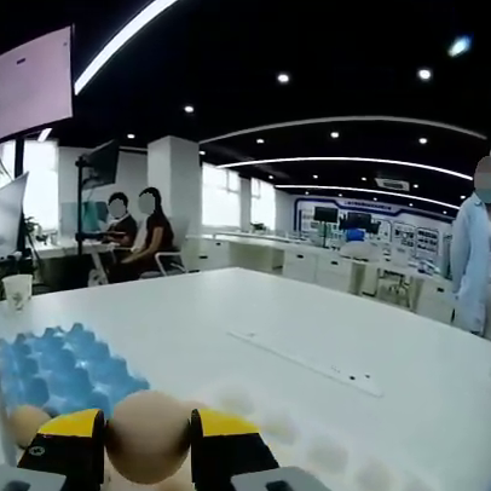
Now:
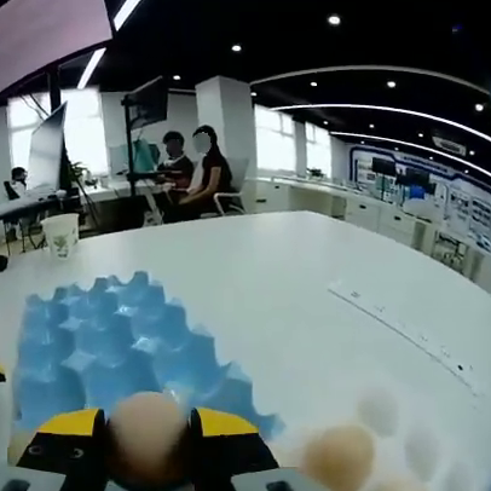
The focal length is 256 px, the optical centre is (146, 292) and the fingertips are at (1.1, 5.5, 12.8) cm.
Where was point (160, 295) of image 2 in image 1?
[106, 351]
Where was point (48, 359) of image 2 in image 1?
[20, 386]
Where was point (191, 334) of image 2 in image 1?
[132, 379]
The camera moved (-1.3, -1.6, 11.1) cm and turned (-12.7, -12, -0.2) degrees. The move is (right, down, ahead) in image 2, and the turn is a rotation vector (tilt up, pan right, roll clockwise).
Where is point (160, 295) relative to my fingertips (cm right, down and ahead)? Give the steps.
Match in image 1: (106, 351)
Lens distortion: too large to triangulate
Depth: about 25.7 cm
Right of the camera = (x - centre x) * depth / focal length = (160 - 146) * 25.7 / 256 = 1.4 cm
Down from the camera = (y - centre y) * depth / focal length = (295 - 292) * 25.7 / 256 = 0.3 cm
Offset = (right, down, depth) - fingertips = (1.4, 0.3, 25.7) - (1.1, 5.5, 12.8) = (0.3, -5.2, 12.9) cm
Between the fingers? no
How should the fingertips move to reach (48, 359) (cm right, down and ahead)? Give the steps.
Match in image 1: (20, 386)
Lens distortion: too large to triangulate
Depth: about 18.4 cm
Right of the camera: about -7.6 cm
Down from the camera: about 5.2 cm
Offset = (right, down, depth) - fingertips = (-7.6, 5.2, 18.4) - (1.1, 5.5, 12.8) = (-8.7, -0.3, 5.6) cm
Between the fingers? no
